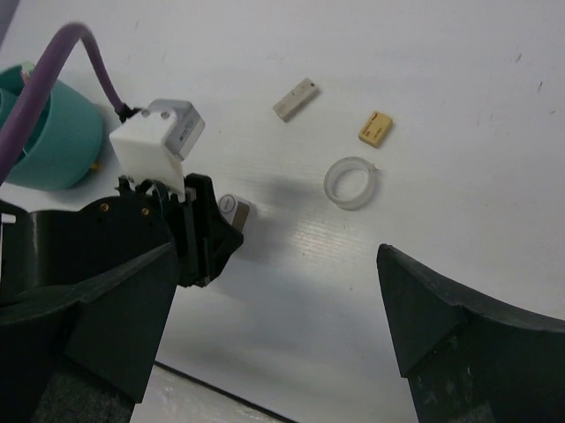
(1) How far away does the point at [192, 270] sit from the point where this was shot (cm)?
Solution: 29 centimetres
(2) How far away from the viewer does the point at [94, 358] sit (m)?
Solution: 0.09 metres
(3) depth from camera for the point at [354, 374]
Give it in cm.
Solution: 32 centimetres
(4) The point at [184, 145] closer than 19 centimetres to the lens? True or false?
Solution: false
